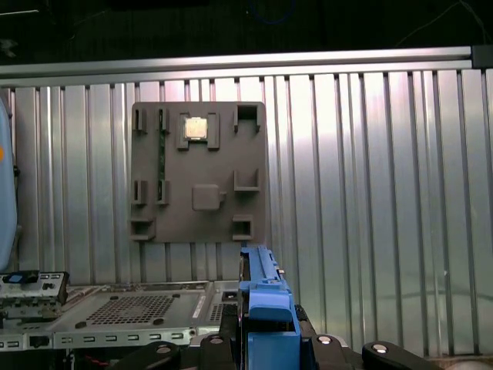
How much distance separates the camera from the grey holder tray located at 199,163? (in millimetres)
467 mm
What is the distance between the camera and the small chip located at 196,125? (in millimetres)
459 mm
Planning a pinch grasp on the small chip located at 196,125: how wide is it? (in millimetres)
33 mm
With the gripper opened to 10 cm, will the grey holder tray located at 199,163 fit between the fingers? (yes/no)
No
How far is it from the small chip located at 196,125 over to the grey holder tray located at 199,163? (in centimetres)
6 cm
